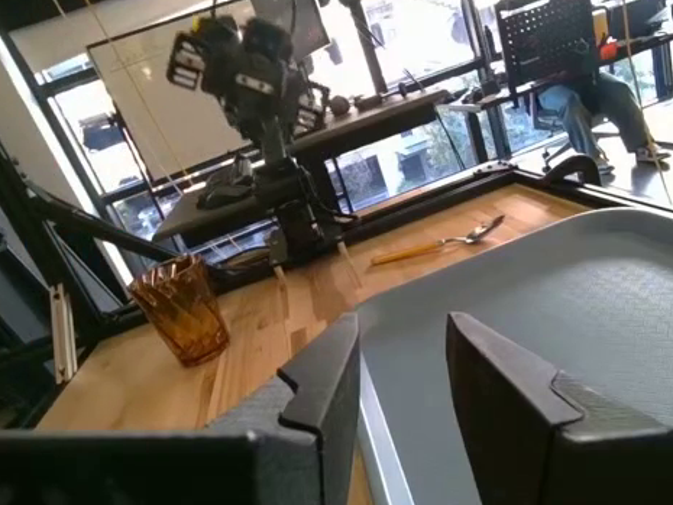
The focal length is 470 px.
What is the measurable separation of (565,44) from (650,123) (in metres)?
1.543

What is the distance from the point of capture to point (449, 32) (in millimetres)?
3343

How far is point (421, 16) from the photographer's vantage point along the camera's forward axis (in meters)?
3.315

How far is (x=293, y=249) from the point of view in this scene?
765 mm

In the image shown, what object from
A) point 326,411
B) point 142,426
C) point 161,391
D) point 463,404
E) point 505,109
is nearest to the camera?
point 326,411

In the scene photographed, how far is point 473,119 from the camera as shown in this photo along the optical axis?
2.690m

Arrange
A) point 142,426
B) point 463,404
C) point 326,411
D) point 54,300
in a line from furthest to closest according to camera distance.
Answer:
1. point 54,300
2. point 142,426
3. point 463,404
4. point 326,411

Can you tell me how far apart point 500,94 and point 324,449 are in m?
2.535

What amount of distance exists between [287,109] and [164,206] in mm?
3044

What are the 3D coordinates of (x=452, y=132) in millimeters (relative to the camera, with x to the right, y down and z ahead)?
(773, -799, 3074)

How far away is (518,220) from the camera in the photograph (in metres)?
0.627

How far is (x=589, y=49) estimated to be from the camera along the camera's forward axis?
222.8 centimetres

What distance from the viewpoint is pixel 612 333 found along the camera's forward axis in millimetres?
355

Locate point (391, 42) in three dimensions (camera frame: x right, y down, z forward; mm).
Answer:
(403, -1524, 3373)

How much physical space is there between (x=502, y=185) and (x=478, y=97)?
6.327 ft

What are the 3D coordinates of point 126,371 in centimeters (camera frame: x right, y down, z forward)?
(-27.3, 15.5, 62.4)

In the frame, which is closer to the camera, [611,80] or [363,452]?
[363,452]

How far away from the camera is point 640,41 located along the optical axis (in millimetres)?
2247

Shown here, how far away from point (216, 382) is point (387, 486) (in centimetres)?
28.1

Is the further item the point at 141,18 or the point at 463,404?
the point at 141,18

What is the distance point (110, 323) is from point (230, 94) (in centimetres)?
44.1

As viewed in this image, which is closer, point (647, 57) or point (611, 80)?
point (611, 80)

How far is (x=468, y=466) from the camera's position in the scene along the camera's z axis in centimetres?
29.5
